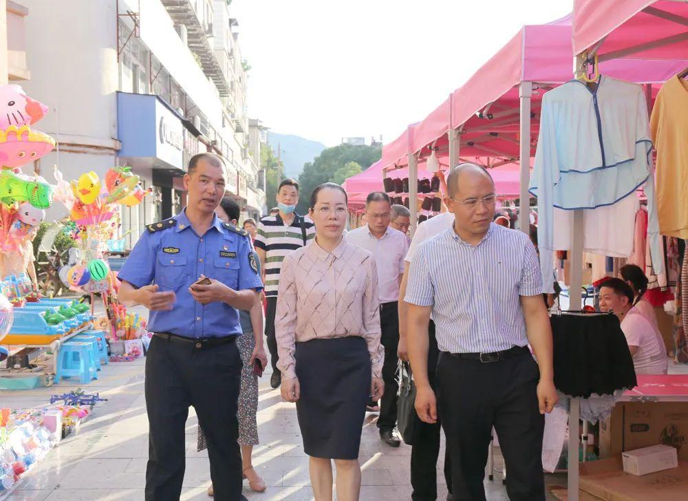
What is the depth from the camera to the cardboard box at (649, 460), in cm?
447.3
